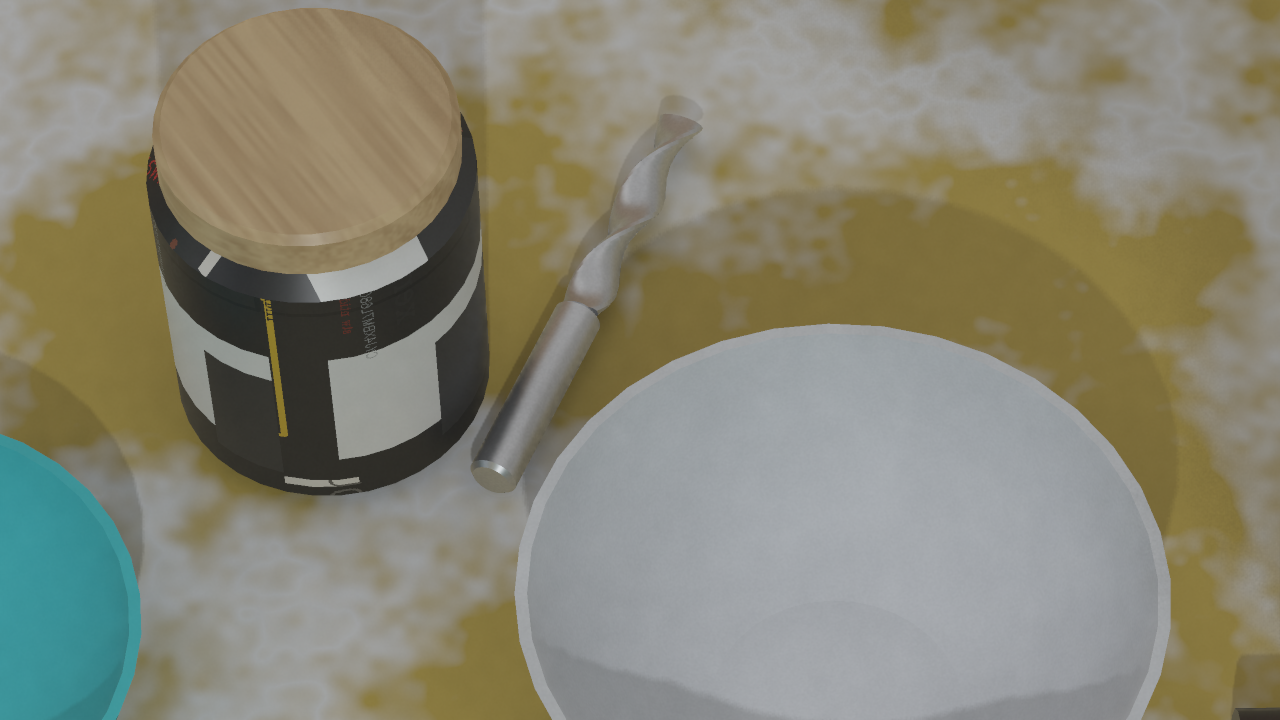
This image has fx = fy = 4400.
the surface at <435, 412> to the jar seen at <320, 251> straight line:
3.2 inches
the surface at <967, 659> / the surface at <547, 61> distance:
9.0 inches
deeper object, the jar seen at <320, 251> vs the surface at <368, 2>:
the surface at <368, 2>
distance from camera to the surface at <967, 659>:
43.2 inches
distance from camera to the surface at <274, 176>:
41.7 inches
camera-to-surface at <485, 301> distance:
44.6 inches
